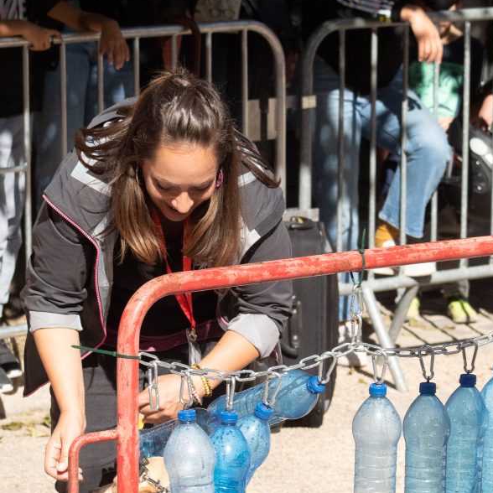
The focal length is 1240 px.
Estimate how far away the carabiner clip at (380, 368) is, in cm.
296.3
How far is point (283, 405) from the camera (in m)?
2.996
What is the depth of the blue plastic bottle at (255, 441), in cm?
289.8
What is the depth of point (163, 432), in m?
3.125
